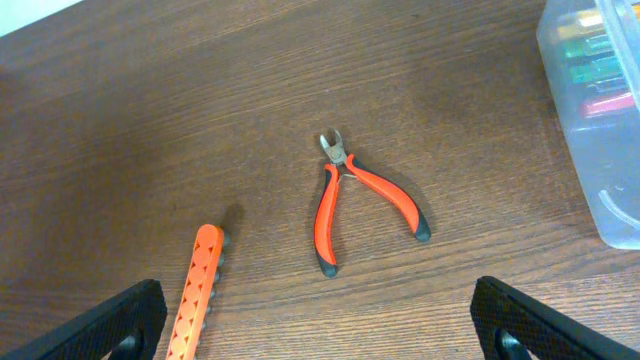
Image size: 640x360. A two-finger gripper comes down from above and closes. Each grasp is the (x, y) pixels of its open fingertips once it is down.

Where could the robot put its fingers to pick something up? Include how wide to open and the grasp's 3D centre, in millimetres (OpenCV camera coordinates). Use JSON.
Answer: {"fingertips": [[306, 214], [406, 175]], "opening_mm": 81, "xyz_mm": [26, 11, 245]}

